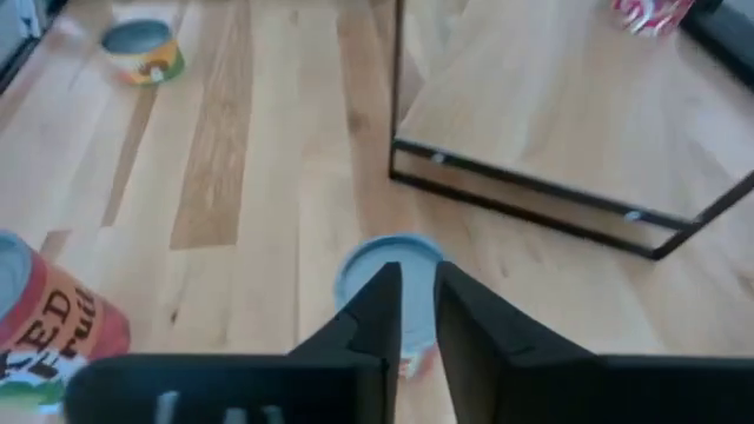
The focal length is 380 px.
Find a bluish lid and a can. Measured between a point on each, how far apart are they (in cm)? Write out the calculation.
Bluish lid: pixel (409, 249), depth ≈ 20.2 cm
Can: pixel (139, 45), depth ≈ 35.8 cm
Offset across the image ≈ 30.5 cm
Depth offset = 35.8 - 20.2 = 15.6 cm
Distance = √(offset across the image² + depth offset²) = √(30.5² + 15.6²) = 34.3 cm
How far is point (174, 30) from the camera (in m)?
0.434
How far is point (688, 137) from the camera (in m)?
0.335
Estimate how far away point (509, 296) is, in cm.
24.4
